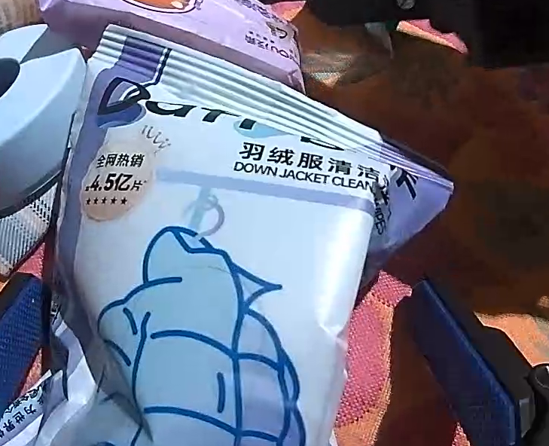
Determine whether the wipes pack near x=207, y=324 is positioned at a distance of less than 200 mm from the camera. yep
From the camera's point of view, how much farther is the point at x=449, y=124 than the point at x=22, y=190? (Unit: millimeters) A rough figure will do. 48 mm
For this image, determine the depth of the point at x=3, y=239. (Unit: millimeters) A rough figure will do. 110 mm
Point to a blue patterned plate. not found
